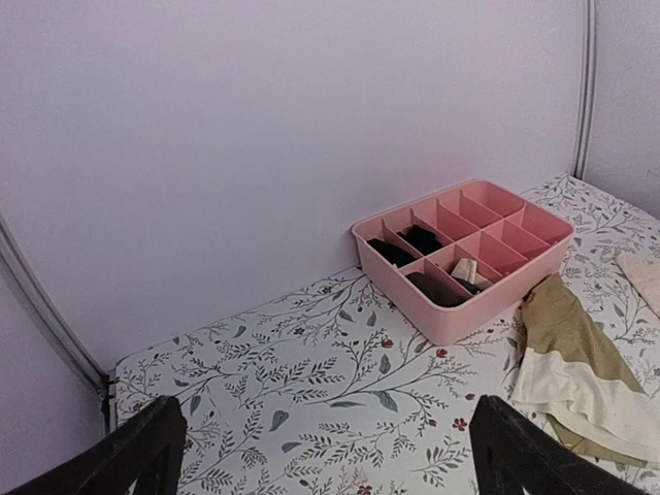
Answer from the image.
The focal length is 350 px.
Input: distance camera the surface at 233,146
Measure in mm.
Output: Roughly 427 mm from the viewpoint.
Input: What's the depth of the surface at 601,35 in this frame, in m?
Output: The camera is 0.574 m from the surface at 601,35.
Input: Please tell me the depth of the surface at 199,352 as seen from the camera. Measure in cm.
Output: I'd say 48.2 cm.
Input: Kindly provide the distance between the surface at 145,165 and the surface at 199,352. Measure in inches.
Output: About 10.9 in, straight-line.
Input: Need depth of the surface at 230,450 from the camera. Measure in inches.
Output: I'd estimate 13.8 in.
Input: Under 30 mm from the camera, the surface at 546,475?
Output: No.
